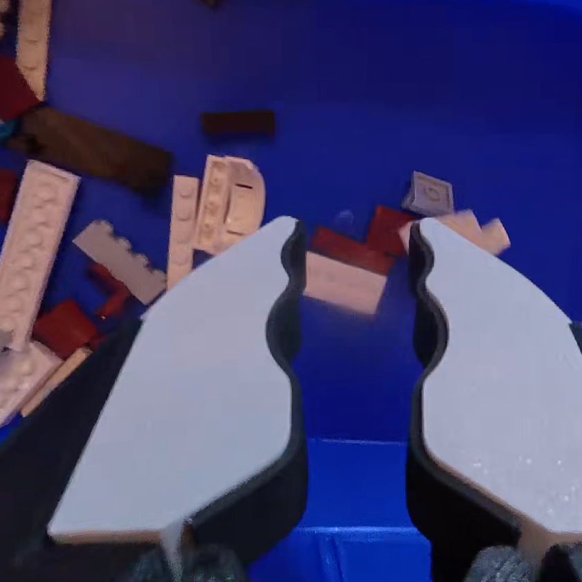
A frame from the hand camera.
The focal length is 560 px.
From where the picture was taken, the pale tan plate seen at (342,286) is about 21.3 cm away.
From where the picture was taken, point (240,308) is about 9.9 cm away.
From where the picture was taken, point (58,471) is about 7.5 cm away.
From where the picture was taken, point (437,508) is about 7.2 cm away.
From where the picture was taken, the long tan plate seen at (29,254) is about 20.0 cm away.
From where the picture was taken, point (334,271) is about 21.1 cm away.
